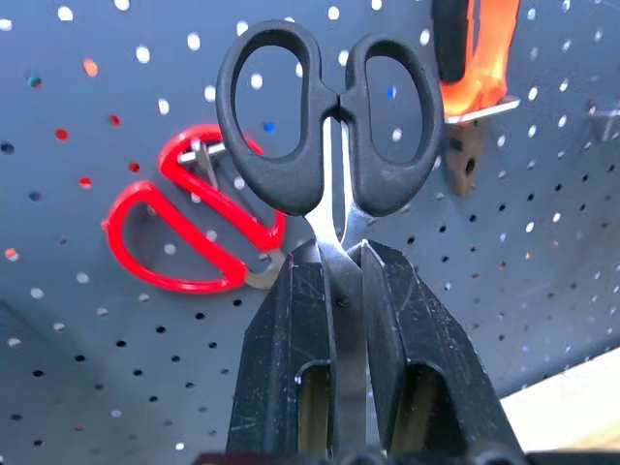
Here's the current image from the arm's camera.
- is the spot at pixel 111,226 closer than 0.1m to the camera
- No
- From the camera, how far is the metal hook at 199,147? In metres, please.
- 0.192m
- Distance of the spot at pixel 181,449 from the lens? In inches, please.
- 10.8in
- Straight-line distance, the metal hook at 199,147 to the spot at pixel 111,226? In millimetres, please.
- 60mm
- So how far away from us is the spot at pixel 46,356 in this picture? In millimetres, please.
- 222mm
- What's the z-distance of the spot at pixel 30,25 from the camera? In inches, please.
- 6.4in
